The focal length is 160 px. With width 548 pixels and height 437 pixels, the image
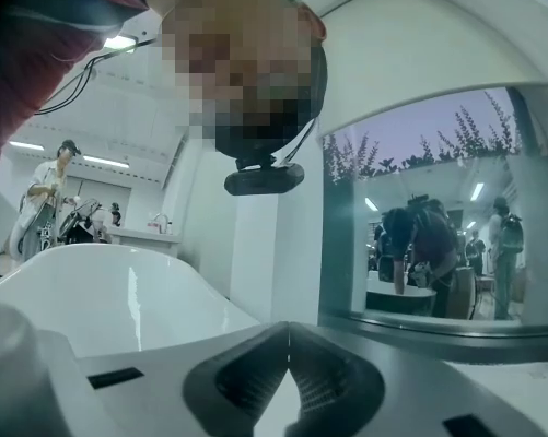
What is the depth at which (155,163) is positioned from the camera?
3.828m

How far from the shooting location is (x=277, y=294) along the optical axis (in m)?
0.352

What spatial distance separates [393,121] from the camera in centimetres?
47.5

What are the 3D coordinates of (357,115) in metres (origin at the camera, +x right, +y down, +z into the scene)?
(0.249, -0.330, 0.442)

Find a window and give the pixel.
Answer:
[447, 223]

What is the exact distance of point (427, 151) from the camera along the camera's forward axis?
42.8cm

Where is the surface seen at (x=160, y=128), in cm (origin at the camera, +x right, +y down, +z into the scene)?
(-221.6, -178.0, 277.3)

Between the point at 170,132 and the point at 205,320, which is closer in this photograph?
the point at 205,320

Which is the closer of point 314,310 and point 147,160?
point 314,310

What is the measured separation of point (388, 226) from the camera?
0.546m

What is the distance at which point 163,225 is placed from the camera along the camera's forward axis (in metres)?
1.486

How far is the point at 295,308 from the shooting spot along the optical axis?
0.383 metres

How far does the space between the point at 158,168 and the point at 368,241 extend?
544.7 cm

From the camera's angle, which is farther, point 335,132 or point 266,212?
point 335,132

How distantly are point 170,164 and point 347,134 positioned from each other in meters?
4.520

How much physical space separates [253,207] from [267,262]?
0.561ft

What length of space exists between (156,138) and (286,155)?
3.968 meters

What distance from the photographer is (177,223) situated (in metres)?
1.820
